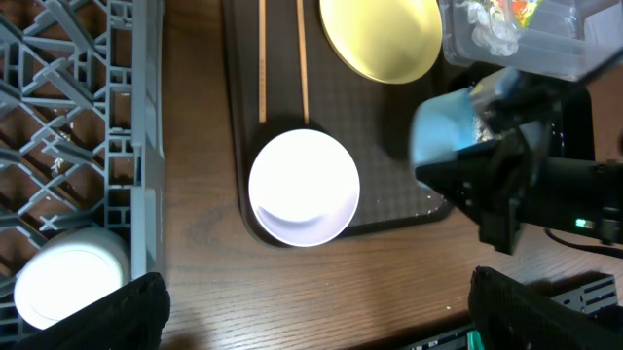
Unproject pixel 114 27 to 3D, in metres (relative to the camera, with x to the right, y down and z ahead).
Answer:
(-0.195, -0.145, 0.307)

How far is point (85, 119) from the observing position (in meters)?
0.297

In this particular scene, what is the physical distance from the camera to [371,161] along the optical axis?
1.333 ft

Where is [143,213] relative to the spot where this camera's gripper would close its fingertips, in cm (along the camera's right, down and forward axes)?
(-12.1, -0.6, 13.0)

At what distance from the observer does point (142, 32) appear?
23.4 centimetres

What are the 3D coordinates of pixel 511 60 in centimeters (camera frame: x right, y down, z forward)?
(30.4, -17.6, 48.0)

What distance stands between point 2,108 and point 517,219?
0.437m

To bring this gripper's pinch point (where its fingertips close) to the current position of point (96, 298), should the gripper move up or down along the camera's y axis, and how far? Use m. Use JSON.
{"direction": "down", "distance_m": 0.050}

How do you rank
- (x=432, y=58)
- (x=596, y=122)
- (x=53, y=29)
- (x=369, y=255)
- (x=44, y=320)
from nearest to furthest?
1. (x=44, y=320)
2. (x=53, y=29)
3. (x=369, y=255)
4. (x=432, y=58)
5. (x=596, y=122)

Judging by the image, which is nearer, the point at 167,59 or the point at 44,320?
the point at 44,320

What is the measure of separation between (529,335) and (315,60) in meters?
0.367

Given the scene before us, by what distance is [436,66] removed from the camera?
17.94 inches

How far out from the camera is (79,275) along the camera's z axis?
0.686 feet

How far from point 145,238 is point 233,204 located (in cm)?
12.4

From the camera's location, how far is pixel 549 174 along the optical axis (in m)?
0.238

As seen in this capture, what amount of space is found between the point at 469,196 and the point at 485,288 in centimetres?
21.6

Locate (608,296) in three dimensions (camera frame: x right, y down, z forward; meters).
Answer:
(0.502, 0.205, 0.533)

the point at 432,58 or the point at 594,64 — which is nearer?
the point at 432,58

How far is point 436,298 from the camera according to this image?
1.406 ft

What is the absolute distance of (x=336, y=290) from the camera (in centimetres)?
37.9

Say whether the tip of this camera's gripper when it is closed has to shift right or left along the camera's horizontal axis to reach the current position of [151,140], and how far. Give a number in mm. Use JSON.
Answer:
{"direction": "left", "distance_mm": 130}

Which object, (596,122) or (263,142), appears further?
(596,122)

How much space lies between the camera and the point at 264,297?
0.350 metres

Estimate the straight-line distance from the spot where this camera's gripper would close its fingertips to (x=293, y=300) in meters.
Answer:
0.288

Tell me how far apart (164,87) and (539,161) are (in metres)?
0.350

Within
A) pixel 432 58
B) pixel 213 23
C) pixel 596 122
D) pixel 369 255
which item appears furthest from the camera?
pixel 596 122

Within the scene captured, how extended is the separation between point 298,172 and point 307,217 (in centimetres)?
5.3
